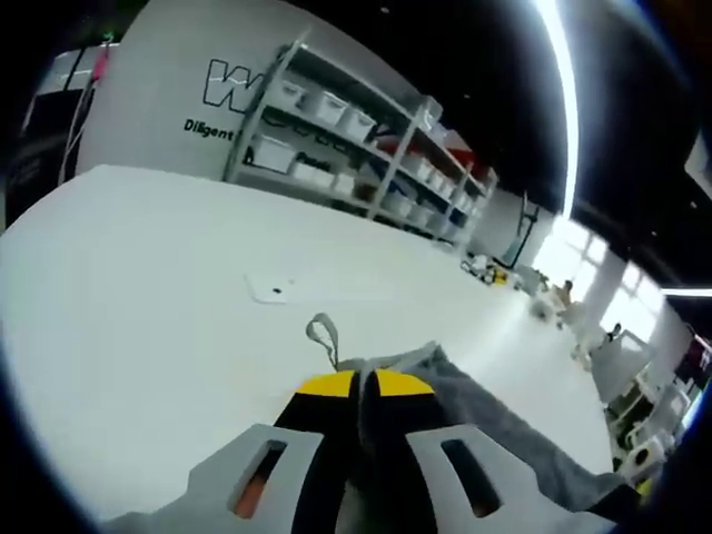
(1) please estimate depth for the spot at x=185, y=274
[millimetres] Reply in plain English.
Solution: In this image, the depth of the spot at x=185, y=274 is roughly 206 mm.
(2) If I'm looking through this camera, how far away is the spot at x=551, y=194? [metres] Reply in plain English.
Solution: The spot at x=551, y=194 has a depth from the camera of 3.985 m.
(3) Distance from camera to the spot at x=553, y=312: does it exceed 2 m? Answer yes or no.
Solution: No.
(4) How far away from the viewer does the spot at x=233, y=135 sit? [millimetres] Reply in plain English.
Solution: The spot at x=233, y=135 lies at roughly 1798 mm from the camera.
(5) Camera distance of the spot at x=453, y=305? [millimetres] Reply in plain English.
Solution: The distance from the camera to the spot at x=453, y=305 is 496 mm.
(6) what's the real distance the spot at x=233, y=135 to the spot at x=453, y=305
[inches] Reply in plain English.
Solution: Measured point to point, the spot at x=233, y=135 and the spot at x=453, y=305 are 93.8 in apart.
